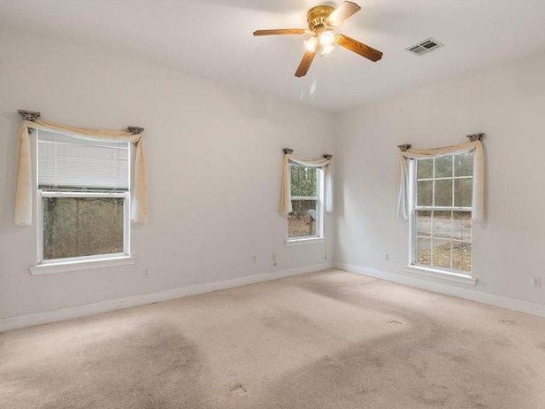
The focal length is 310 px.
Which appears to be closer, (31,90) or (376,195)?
(31,90)

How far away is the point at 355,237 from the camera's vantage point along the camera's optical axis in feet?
18.6

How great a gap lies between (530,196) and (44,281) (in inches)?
217

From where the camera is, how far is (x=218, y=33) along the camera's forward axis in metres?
3.23

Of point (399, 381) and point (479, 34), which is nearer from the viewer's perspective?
point (399, 381)

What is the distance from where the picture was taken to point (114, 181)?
377 cm

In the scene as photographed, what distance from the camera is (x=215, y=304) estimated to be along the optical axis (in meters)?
3.93

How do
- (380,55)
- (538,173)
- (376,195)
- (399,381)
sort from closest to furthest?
(399,381) → (380,55) → (538,173) → (376,195)

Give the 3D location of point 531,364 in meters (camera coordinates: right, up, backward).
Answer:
(2.06, -1.27, -2.45)

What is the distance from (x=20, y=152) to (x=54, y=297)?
1524 mm

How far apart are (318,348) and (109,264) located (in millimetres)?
2567

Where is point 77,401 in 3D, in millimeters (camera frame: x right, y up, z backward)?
(-1256, -1269, -2022)

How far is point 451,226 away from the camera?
441 centimetres

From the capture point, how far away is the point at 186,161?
169 inches

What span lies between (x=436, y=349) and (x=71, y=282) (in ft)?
12.3

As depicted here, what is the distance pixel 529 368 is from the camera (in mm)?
2388

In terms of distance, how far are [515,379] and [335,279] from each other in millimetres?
3013

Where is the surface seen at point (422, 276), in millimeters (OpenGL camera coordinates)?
(2263, -1088, -4674)

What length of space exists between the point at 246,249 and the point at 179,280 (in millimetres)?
1111

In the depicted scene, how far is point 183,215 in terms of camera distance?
14.0 feet

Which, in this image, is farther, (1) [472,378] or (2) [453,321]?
(2) [453,321]

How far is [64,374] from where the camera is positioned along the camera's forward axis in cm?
233

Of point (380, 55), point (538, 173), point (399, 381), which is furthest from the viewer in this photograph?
point (538, 173)
